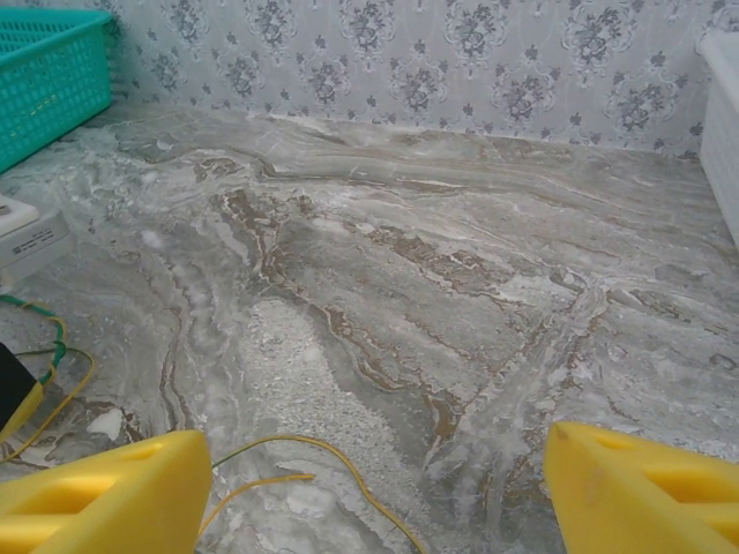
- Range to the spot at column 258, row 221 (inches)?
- 15.9 in
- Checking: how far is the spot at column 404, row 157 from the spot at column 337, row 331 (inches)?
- 9.3 in
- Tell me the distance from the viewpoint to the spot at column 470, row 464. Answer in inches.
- 9.4 in
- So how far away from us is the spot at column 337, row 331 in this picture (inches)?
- 12.1 in
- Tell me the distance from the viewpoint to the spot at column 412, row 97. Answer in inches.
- 20.6 in
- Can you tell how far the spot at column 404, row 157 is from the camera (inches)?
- 18.5 in
